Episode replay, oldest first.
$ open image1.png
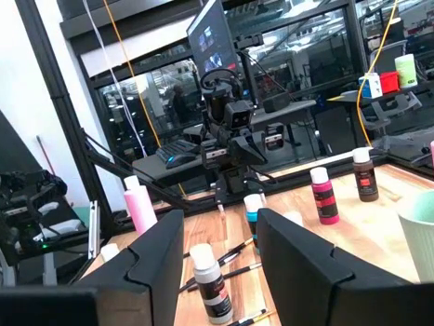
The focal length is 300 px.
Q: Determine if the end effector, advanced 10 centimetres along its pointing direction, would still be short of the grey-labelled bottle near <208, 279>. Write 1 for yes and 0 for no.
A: 1
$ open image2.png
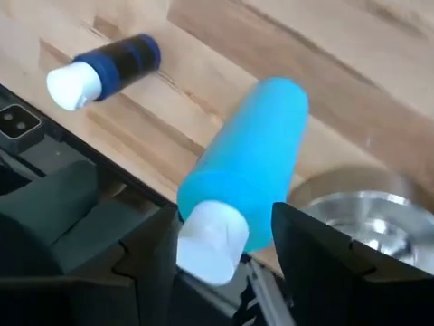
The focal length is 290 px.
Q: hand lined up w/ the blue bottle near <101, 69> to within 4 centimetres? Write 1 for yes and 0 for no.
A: 0
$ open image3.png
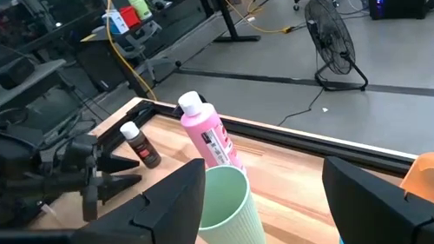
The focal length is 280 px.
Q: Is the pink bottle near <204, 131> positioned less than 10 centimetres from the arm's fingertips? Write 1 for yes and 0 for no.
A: 0
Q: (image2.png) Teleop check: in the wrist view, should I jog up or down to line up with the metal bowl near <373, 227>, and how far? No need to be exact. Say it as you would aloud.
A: seven centimetres down
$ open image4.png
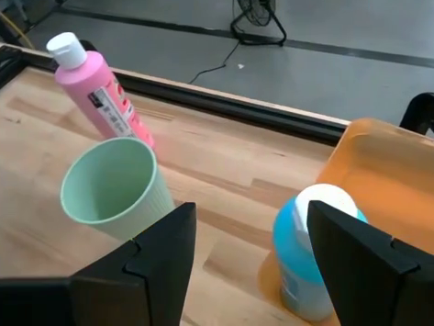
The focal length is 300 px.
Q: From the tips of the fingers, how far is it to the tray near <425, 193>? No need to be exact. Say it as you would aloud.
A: twenty-six centimetres
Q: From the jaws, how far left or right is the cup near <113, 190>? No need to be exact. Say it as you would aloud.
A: twelve centimetres to the left
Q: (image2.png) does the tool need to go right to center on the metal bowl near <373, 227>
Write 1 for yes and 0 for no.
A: 1
